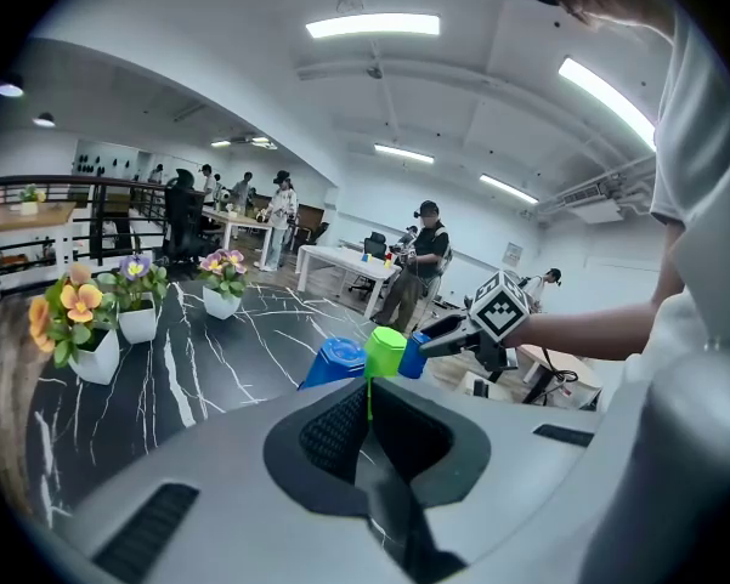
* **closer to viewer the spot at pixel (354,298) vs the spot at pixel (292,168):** the spot at pixel (354,298)
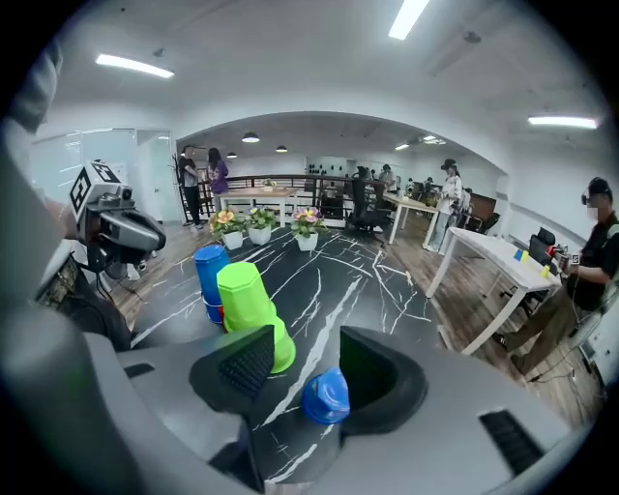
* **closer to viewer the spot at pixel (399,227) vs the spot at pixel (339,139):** the spot at pixel (399,227)
